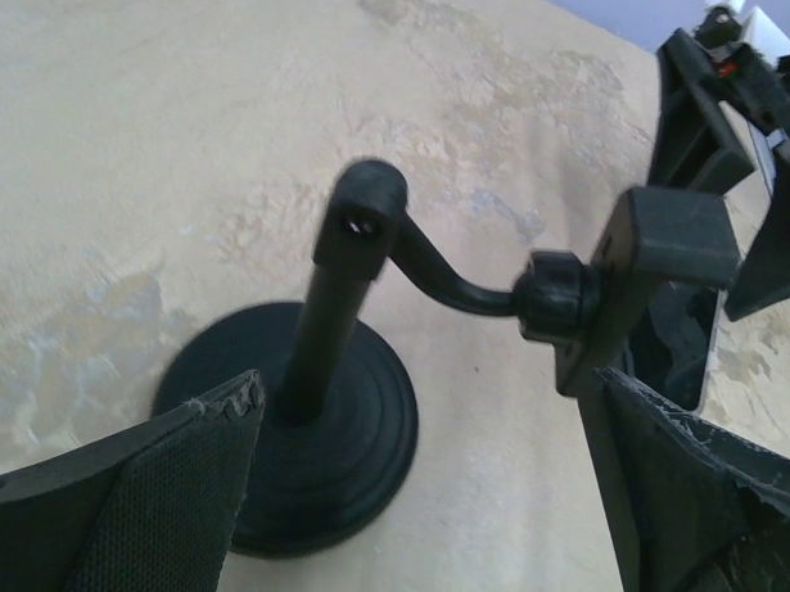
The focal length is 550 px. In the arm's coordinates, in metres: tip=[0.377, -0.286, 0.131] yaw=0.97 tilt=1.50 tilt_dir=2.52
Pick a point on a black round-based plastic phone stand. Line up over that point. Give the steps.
Black round-based plastic phone stand: at (332, 462)
Where the gripper would land: (364, 495)
Gap right in the image: about -0.015 m
Gap up in the image: about 0.011 m
Image right, in the arm's axes = (cos(yaw), sin(yaw)) = (cos(0.97), sin(0.97)) = (0.565, 0.825)
Image up, in the arm's axes = (-sin(yaw), cos(yaw)) = (-0.825, 0.565)
Move = gap right * image right + gap up * image up = -0.015 * (0.565, 0.825) + 0.011 * (-0.825, 0.565) = (-0.018, -0.006) m
New position = tip + move = (0.377, -0.286) + (-0.018, -0.006) = (0.359, -0.292) m
Length of the move = sqrt((-0.018)^2 + (-0.006)^2) = 0.019 m
Lined up before the move (within 0.02 m)? 0.019 < 0.02, so yes
